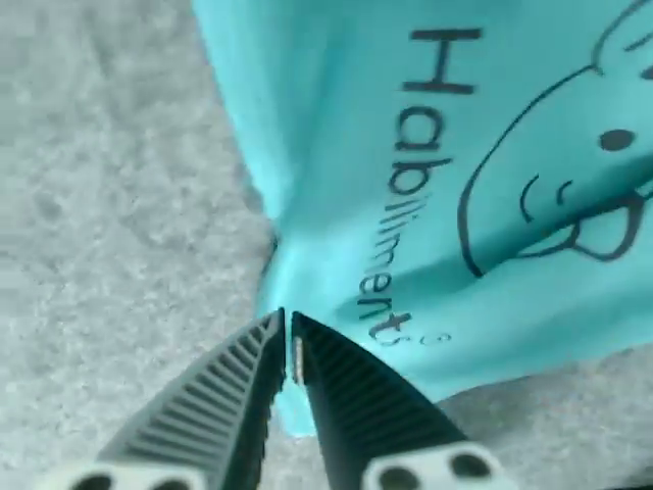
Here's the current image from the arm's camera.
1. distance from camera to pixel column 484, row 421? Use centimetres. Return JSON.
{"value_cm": 23.5}
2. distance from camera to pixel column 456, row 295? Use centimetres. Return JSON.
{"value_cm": 18.5}
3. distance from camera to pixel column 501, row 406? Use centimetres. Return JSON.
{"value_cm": 23.1}
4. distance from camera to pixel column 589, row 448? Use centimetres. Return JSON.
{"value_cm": 25.4}
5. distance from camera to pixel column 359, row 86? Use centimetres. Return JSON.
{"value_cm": 14.5}
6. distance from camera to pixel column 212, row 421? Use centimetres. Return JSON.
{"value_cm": 8.6}
